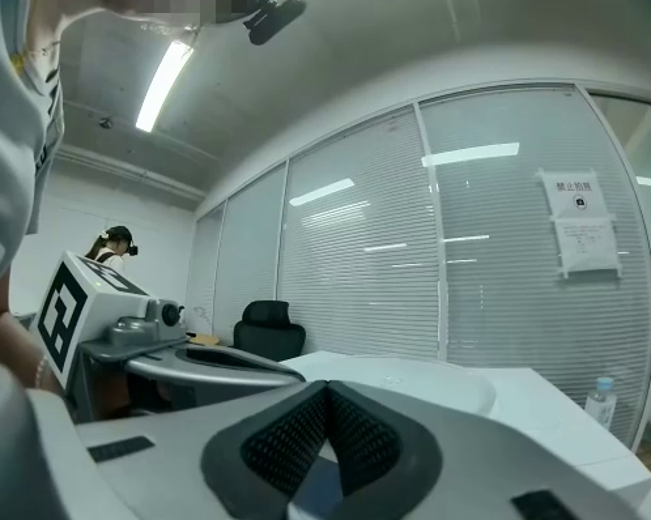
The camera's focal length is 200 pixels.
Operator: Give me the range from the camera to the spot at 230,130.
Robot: approx. 2.4 m
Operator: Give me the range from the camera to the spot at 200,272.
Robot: approx. 2.3 m
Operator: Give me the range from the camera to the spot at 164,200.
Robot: approx. 2.6 m
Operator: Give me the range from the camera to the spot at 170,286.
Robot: approx. 2.5 m
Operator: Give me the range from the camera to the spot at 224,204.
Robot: approx. 2.2 m
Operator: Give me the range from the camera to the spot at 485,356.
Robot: approx. 0.6 m
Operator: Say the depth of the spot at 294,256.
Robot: approx. 1.3 m
